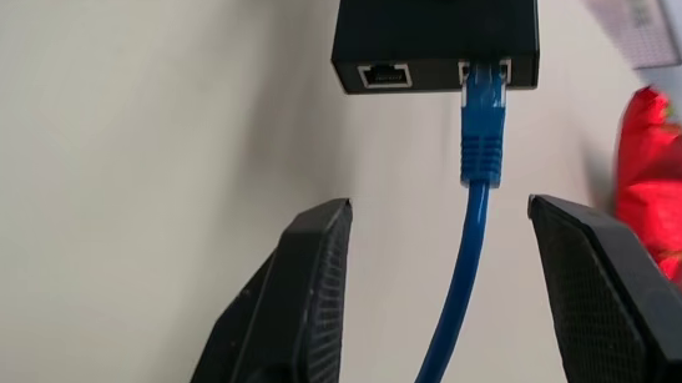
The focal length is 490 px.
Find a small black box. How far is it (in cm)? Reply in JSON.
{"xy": [408, 34], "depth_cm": 14.6}
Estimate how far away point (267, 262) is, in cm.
7.5
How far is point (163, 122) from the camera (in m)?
0.17
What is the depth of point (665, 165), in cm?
35.4
